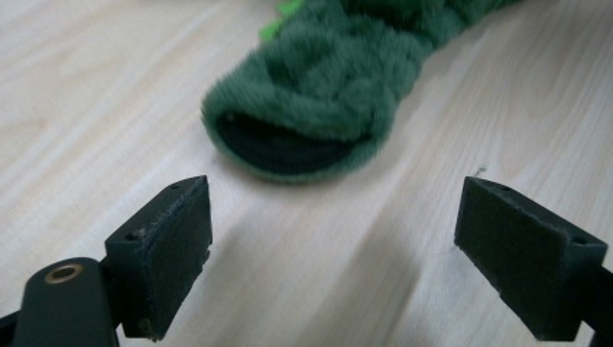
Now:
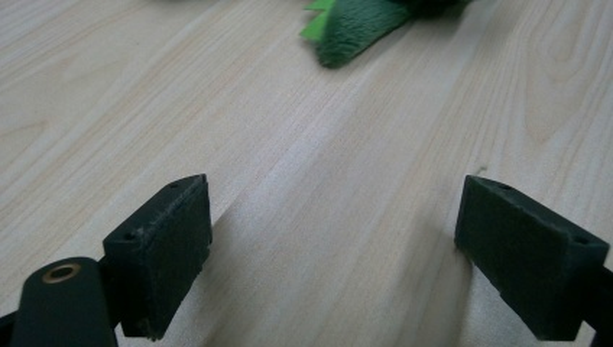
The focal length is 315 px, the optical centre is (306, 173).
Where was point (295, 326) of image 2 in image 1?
[281, 332]
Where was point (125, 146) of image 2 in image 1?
[126, 152]
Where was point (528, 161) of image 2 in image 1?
hidden
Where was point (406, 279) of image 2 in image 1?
[380, 296]
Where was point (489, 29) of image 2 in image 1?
[480, 56]
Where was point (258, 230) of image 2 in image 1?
[251, 244]
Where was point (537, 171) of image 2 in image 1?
hidden
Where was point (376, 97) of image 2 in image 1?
hidden
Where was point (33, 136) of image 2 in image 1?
[33, 134]
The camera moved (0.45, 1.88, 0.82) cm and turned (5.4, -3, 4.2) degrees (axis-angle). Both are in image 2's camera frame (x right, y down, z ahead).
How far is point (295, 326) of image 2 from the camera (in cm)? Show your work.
Match in image 1: (281, 332)
Lens distortion: small
With the camera's turn undone = (281, 332) rotated by (-5.4, 3, -4.2) degrees = (310, 372)
Parallax in y = 372 - 326 = 46 px
Pixels from centre = 372 - 173 = 199 px
Depth = (focal length × move down - pixels from centre × move ahead) / parallax = (315 × 1.88 - 199 × 0.82) / 46 = (592.2 - 163.18) / 46 = 429.02 / 46 = 9.3 cm
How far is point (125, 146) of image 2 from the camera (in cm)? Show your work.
Match in image 1: (126, 152)
Lens distortion: small
With the camera's turn undone = (126, 152) rotated by (-5.4, 3, -4.2) degrees = (147, 194)
Parallax in y = 194 - 146 = 48 px
Pixels from centre = 194 - 173 = 21 px
Depth = (focal length × move down - pixels from centre × move ahead) / parallax = (315 × 1.88 - 21 × 0.82) / 48 = (592.2 - 17.22) / 48 = 574.98 / 48 = 12.0 cm
